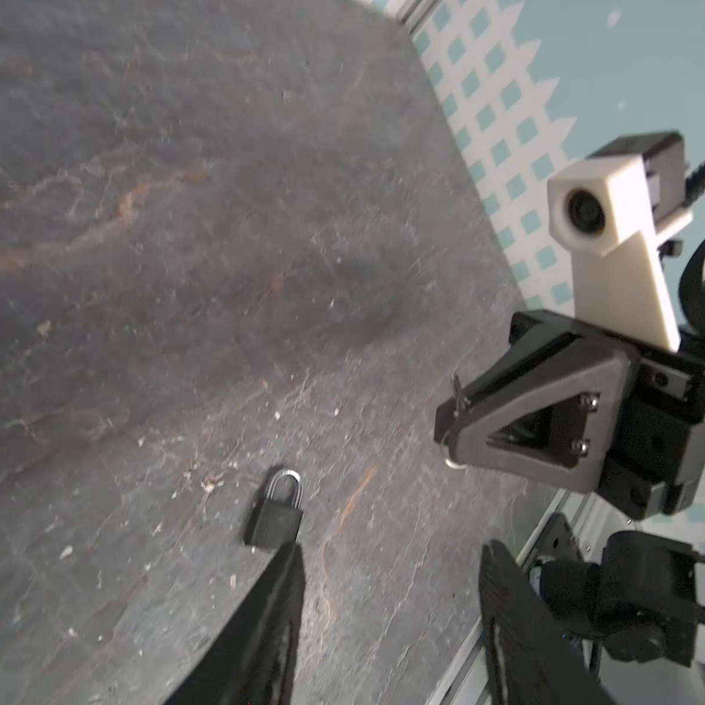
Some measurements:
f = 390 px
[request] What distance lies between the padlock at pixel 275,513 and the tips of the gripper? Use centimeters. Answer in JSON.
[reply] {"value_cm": 19.0}
